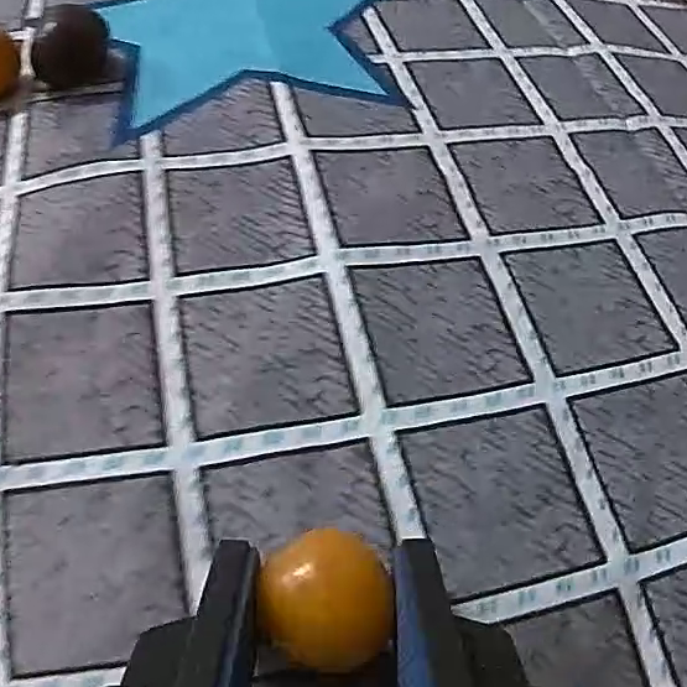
**From this vantage point, how far off is the yellow fruit at x=321, y=591? (Unit: mm) Reply in plain English.**
Somewhere near 109 millimeters.

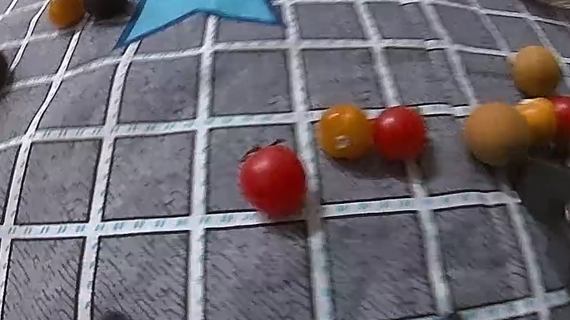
**From this vantage point, how far off is the red tomato at x=273, y=181? (Unit: mm) Reply in plain English.**
Somewhere near 122 millimeters.

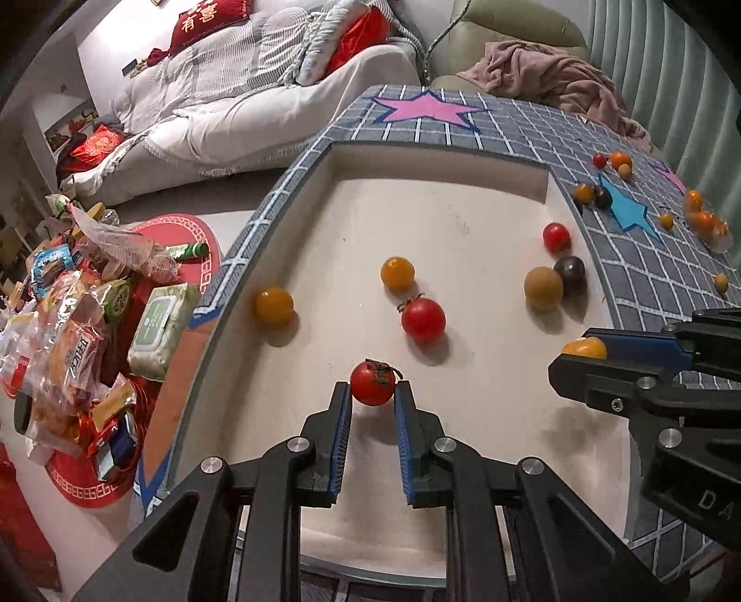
**From this vantage point, how far off is the red tomato at x=423, y=316? (Unit: mm) Reply in plain English.**
Somewhere near 136 millimeters.

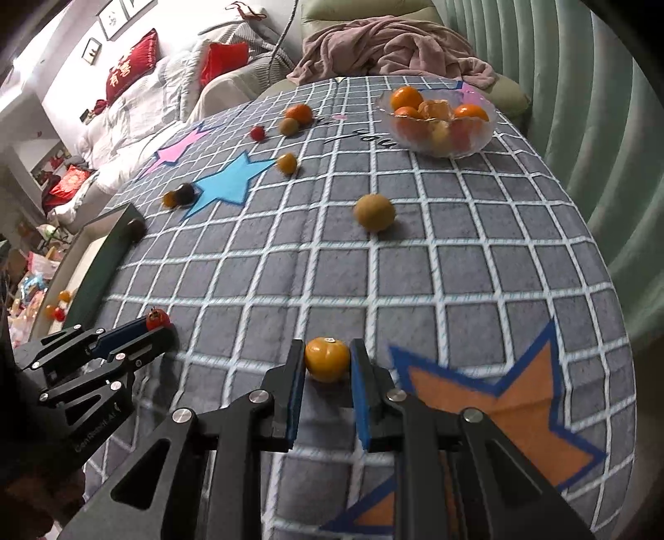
**From this vantage point, how far off is the brown fruit at x=374, y=212? (Unit: mm) Reply in plain English.**
Somewhere near 157 millimeters.

